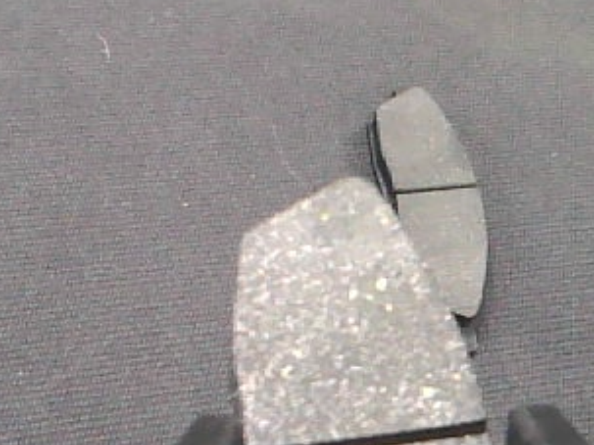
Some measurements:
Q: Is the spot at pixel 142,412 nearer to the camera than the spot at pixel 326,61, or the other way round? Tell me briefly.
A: The spot at pixel 142,412 is nearer.
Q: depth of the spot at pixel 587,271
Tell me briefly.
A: Somewhere near 35.2 cm.
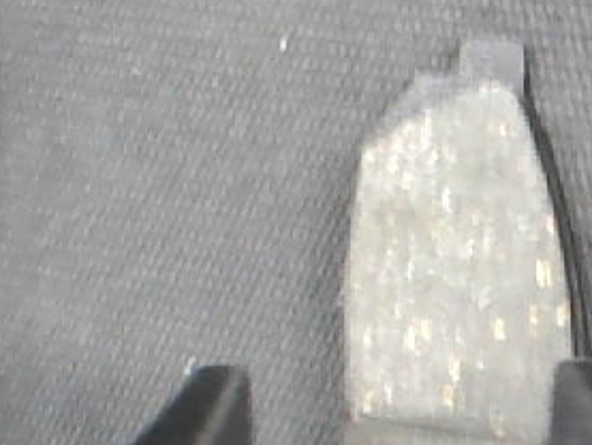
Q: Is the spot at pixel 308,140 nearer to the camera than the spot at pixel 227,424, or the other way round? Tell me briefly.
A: The spot at pixel 227,424 is nearer.
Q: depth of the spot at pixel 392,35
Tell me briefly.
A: Somewhere near 16.7 cm.
